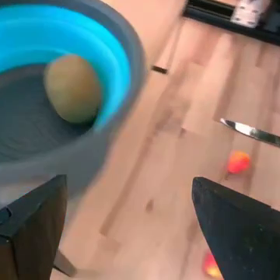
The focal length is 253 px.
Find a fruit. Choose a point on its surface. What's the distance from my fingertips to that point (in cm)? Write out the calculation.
Where the fingertips would meet: at (131, 186), depth ≈ 11.0 cm
Fruit: at (72, 87), depth ≈ 21.9 cm
Forward = object depth - fingertip depth = 21.9 - 11.0 = 10.9 cm
Right of the fingertips ≈ -4.1 cm
Down from the fingertips ≈ -6.7 cm
Total distance = √(forward² + right² + down²) = √(10.9² + (-4.1)² + (-6.7)²) = 13.4 cm
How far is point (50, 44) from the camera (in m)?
0.27
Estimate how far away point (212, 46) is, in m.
0.56
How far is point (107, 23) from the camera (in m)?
0.23
